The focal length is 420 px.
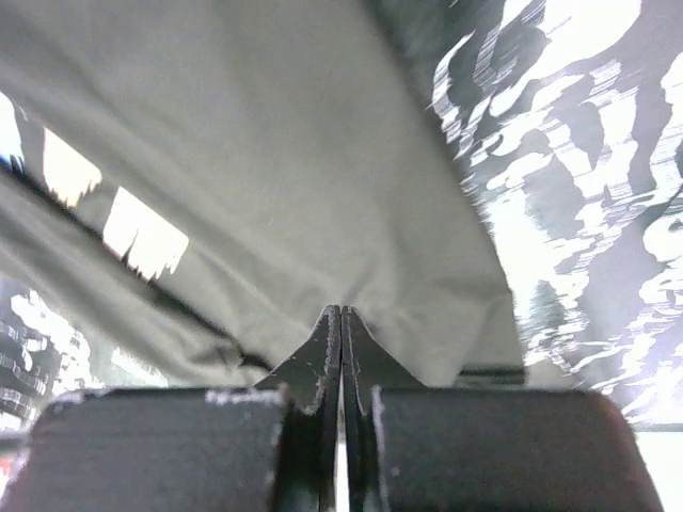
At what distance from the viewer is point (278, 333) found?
286 mm

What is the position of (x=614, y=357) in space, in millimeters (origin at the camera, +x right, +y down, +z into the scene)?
(195, 71, 301)

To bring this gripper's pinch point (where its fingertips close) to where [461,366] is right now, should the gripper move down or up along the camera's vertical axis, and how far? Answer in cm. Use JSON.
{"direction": "down", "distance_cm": 5.8}

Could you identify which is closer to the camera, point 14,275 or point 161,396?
point 161,396

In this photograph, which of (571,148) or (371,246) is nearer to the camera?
(571,148)

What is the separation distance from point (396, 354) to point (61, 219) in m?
0.218

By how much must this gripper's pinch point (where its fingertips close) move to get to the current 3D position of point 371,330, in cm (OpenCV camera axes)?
(1.9, 2.7, 12.8)

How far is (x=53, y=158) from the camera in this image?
18.7 cm

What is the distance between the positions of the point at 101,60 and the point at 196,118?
3.9 cm

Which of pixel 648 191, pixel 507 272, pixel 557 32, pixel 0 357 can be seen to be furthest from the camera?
pixel 0 357

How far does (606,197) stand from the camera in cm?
19.9

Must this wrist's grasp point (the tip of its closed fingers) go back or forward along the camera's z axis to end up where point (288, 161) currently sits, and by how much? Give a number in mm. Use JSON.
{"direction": "forward", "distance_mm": 36}

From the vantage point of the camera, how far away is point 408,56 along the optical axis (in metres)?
0.153

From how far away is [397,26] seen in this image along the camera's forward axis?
146mm

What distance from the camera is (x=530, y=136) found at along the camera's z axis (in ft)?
0.578

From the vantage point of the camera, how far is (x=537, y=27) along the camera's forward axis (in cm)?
14.6

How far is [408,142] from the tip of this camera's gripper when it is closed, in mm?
82

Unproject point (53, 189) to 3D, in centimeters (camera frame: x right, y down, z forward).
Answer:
(-14.0, -3.4, 19.8)

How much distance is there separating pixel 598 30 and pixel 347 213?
4.79 inches

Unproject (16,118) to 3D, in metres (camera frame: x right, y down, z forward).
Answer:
(-0.139, -0.060, 0.174)

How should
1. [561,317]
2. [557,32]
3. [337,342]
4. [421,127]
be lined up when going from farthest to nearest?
1. [561,317]
2. [421,127]
3. [557,32]
4. [337,342]

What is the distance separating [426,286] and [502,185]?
0.077 metres

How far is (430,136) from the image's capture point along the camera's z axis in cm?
17.7

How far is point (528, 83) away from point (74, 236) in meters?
0.227

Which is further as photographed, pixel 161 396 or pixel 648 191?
pixel 648 191

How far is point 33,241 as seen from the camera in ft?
0.720

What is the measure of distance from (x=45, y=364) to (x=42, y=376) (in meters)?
0.023
